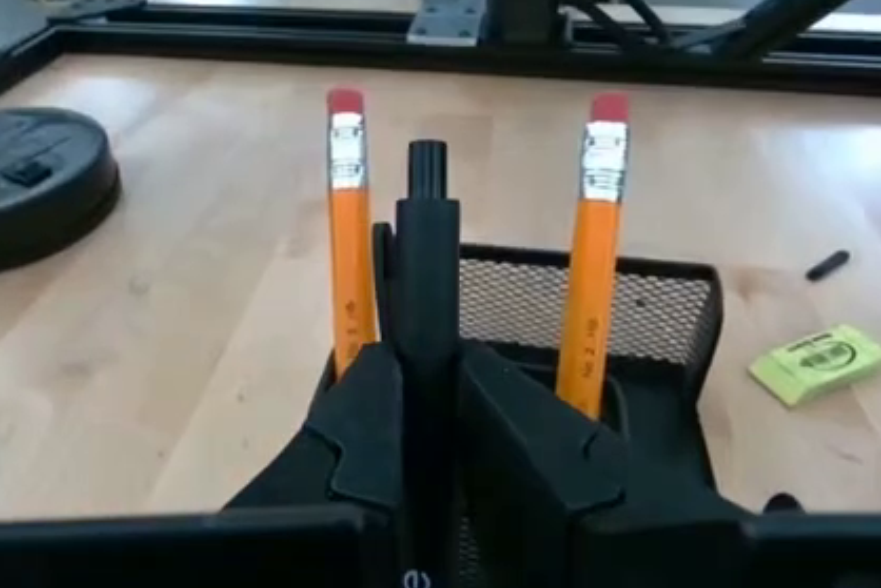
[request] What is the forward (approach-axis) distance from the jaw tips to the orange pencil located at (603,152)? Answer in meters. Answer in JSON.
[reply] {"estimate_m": 0.023}
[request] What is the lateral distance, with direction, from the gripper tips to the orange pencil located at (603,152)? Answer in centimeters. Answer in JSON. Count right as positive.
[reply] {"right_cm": 3.2}
